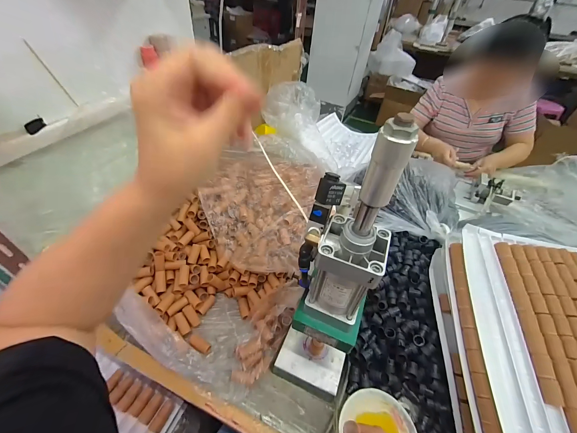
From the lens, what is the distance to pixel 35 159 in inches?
17.35

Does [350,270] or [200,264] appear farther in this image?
[200,264]

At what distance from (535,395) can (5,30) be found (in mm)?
953

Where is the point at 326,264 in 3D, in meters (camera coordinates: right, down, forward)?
(0.047, 0.059, 0.312)

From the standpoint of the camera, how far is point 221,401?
459mm

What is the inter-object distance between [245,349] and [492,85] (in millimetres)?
1263

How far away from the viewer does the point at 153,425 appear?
0.556m

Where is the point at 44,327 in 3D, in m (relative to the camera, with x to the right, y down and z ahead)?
(-0.233, 0.106, 0.243)

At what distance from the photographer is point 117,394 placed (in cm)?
58.9

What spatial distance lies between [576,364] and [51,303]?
728mm

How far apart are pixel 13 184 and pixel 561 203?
1.576 metres

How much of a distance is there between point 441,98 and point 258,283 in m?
1.104

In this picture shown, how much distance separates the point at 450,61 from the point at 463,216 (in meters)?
0.637

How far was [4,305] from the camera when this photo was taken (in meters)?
0.224

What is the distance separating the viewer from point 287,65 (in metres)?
1.114

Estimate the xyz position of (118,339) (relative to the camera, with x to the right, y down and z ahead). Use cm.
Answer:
(-34.0, 24.5, 50.8)

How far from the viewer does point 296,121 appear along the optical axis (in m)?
0.874

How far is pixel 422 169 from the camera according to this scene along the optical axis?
711 millimetres

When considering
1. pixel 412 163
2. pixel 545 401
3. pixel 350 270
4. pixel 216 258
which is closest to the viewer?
pixel 350 270

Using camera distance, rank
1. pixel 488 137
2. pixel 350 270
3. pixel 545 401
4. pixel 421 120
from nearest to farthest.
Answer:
pixel 350 270, pixel 545 401, pixel 488 137, pixel 421 120

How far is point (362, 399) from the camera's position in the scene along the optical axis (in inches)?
18.81

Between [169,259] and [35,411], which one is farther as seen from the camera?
[169,259]

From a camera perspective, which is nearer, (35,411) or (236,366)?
(35,411)
